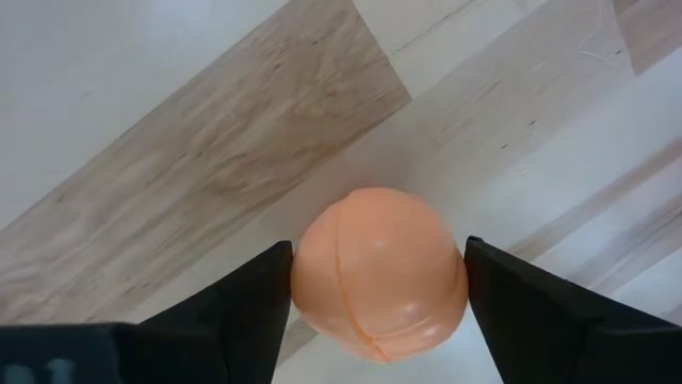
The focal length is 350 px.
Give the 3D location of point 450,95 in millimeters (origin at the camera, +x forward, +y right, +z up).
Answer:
(117, 36, 34)

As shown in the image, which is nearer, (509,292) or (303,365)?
(509,292)

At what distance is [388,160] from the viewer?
0.12m

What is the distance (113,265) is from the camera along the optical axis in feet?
0.39

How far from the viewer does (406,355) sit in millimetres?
96

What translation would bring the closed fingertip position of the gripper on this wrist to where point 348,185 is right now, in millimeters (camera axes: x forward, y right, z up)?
(13, -8, 23)

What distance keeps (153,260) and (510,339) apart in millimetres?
114

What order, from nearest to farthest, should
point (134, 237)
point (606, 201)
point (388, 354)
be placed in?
point (388, 354)
point (134, 237)
point (606, 201)

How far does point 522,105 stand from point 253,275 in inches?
4.22

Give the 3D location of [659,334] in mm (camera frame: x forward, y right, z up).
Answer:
(46, 42, -18)

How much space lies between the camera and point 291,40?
4.11 inches

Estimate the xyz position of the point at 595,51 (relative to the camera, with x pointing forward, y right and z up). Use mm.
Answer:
(120, 88, 50)

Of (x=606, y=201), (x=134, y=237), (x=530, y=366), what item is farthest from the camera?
(x=606, y=201)

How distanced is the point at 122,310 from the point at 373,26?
0.434ft

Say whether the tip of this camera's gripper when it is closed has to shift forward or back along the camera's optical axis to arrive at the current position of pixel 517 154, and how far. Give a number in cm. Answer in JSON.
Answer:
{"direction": "forward", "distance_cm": 1.9}

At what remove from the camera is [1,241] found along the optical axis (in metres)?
0.11

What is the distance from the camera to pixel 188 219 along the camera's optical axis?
118 millimetres

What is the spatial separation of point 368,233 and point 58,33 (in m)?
0.10

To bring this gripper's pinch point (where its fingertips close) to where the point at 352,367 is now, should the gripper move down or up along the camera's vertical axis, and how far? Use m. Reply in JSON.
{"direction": "down", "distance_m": 0.056}

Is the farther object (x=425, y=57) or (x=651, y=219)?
(x=651, y=219)

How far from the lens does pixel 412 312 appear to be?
8.9 centimetres

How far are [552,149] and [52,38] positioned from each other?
6.53 inches

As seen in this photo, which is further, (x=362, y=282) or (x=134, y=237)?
(x=134, y=237)

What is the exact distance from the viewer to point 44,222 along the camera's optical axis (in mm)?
111

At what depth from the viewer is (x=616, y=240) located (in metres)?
0.15

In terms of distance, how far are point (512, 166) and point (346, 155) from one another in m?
0.06

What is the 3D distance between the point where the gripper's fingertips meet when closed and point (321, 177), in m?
0.03
